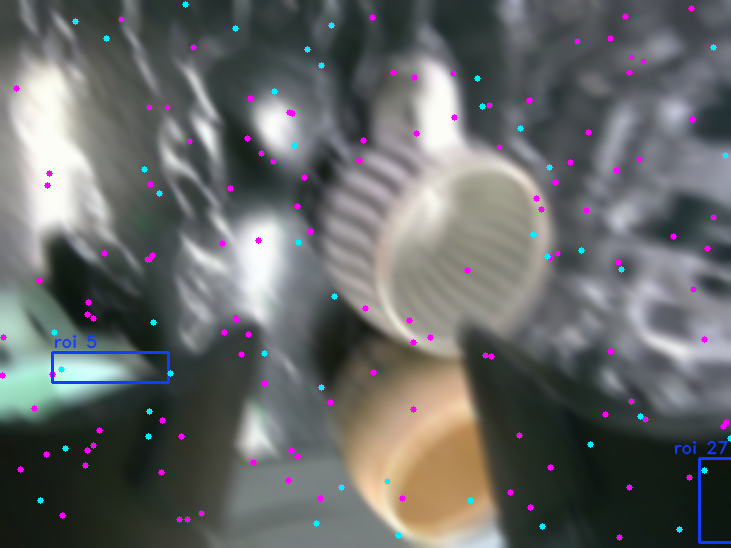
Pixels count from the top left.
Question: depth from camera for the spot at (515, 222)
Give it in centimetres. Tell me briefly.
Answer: I'd say 21.0 cm.

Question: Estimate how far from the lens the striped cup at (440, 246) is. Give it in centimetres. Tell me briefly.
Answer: Somewhere near 26.0 cm.

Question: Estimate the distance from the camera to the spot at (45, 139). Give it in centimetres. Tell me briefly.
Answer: Looks like 18.4 cm.

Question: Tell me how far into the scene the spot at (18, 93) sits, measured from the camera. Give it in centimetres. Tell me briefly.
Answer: I'd say 17.5 cm.

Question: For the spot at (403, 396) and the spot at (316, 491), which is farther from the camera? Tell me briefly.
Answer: That's the spot at (316, 491).

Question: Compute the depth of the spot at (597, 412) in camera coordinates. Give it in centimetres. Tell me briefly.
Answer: About 7.6 cm.

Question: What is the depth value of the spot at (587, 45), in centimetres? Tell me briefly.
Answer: 25.9 cm or so.

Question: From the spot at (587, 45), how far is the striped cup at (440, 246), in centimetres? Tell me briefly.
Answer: 14.7 cm or so.

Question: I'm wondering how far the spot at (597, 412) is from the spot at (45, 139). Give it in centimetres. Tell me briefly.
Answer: Roughly 22.0 cm in a straight line.

